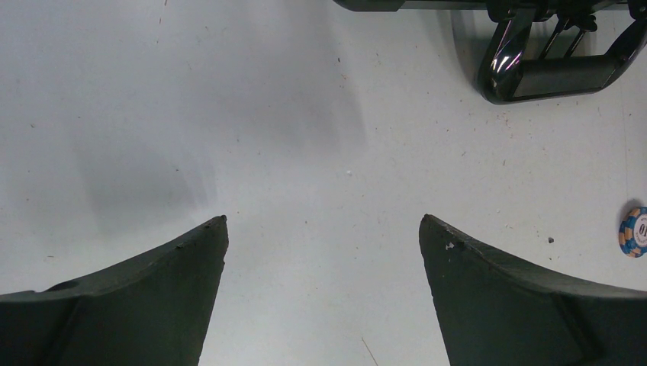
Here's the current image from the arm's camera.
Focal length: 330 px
**Depth of the surface at (582, 74) from the viewer?
[A] 11 centimeters
[B] 45 centimeters
[C] 22 centimeters**
C

**Need to know how much deeper the surface at (619, 213) is than the surface at (24, 21).
[A] 14 centimeters
[B] 24 centimeters
[C] 8 centimeters
[D] 43 centimeters**
A

**The surface at (99, 292) and the surface at (594, 84): how much farther off is the second one?
[A] 8 centimeters
[B] 16 centimeters**
B

**What's farther from the viewpoint: the surface at (444, 233) or the surface at (117, 309)?
[A] the surface at (444, 233)
[B] the surface at (117, 309)**
A

